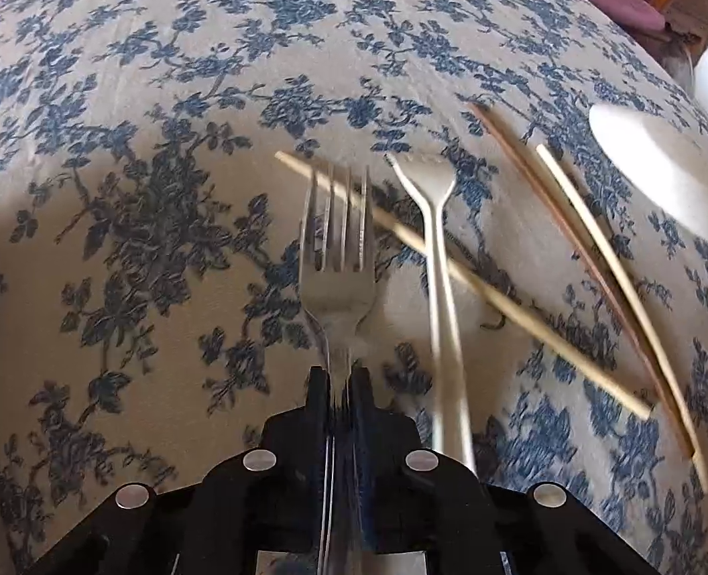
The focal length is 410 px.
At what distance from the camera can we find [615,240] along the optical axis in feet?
0.570

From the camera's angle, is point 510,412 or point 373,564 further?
point 510,412

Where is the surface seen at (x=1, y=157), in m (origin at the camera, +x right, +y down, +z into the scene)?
(-0.198, -0.072, 0.160)

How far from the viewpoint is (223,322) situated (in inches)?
5.41

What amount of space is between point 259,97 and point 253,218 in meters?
0.075

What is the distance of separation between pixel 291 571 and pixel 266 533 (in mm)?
55

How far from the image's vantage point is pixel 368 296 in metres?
0.145

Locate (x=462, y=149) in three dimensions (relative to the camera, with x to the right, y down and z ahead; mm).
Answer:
(52, -66, 185)

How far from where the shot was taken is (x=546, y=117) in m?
0.209

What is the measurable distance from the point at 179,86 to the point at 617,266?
23.8cm

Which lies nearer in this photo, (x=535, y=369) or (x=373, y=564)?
(x=373, y=564)

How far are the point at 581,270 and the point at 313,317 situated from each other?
0.118m

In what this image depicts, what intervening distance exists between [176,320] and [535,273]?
0.141m

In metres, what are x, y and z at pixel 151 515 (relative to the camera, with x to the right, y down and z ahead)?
(-0.037, 0.043, 0.062)

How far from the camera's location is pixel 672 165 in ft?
0.267

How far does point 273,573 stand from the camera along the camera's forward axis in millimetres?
103

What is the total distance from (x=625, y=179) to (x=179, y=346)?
0.241 metres

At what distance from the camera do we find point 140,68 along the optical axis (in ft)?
0.641

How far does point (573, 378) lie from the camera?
0.141 metres

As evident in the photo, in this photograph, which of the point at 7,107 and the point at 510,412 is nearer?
the point at 510,412

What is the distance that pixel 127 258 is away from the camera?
0.144m

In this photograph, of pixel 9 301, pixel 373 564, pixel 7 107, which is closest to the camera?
pixel 373 564

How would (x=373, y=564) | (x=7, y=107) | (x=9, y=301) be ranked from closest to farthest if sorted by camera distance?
1. (x=373, y=564)
2. (x=9, y=301)
3. (x=7, y=107)
